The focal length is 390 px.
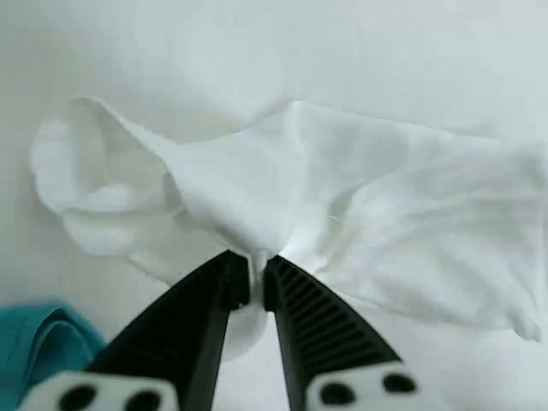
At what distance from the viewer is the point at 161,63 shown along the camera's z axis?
22.3 centimetres

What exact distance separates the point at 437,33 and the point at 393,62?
0.093ft

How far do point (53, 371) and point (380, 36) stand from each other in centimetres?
29.2

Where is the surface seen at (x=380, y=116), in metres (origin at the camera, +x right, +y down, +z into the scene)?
(0.063, -0.052, 0.229)

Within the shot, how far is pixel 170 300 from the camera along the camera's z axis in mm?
88

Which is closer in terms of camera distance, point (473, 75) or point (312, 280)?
point (312, 280)

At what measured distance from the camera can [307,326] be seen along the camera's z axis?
83 millimetres

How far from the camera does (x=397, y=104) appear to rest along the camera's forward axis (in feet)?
0.748

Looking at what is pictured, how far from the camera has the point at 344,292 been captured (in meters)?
0.201

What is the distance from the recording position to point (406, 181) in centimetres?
19.3

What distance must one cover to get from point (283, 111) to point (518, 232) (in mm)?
166

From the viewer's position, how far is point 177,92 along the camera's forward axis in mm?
226

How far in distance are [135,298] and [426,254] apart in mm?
183

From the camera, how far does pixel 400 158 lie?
0.190 m

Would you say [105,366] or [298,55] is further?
[298,55]

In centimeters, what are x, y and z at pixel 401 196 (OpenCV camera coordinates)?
(6.4, -0.4, 19.6)

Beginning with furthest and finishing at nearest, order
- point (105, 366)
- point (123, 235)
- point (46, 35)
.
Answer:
1. point (46, 35)
2. point (123, 235)
3. point (105, 366)

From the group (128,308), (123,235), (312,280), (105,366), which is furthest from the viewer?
(128,308)

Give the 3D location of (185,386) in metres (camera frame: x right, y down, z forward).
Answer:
(-0.015, 0.031, 0.066)

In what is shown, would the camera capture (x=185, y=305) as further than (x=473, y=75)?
No

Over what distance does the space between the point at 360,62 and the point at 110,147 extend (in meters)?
0.144

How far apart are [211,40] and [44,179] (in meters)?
0.117

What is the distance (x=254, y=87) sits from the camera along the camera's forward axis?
0.741 feet
